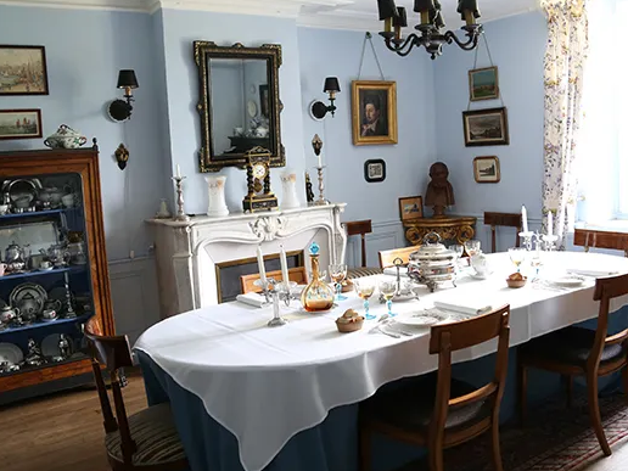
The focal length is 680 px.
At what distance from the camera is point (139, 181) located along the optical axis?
5250mm

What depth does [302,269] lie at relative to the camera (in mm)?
4120

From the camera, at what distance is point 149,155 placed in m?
5.28

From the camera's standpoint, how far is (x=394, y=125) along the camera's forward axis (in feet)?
21.7

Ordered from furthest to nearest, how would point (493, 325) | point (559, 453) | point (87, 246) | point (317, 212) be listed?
1. point (317, 212)
2. point (87, 246)
3. point (559, 453)
4. point (493, 325)

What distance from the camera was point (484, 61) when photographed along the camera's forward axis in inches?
248

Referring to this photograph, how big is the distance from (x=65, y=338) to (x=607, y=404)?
3.55 metres

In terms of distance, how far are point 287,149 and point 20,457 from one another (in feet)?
9.61

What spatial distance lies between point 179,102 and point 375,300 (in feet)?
8.24

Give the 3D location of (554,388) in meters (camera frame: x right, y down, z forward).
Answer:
(1.39, 0.89, 3.91)

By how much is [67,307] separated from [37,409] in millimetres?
686

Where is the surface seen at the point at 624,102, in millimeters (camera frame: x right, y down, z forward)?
(2600, -1108, 5515)

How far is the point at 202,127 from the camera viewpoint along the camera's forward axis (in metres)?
5.20

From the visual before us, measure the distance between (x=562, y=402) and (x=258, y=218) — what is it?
2582 mm

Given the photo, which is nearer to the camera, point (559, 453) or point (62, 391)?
point (559, 453)

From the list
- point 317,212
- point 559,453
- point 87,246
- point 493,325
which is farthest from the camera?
point 317,212

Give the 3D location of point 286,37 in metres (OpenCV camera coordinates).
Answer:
(-0.22, -1.61, 5.51)

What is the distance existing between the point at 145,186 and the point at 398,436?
3243 mm

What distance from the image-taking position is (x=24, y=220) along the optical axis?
15.5 feet

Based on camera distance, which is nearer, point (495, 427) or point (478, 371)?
point (495, 427)

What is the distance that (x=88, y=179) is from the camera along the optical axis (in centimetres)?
466

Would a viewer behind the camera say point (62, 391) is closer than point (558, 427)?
No

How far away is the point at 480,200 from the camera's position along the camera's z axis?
260 inches
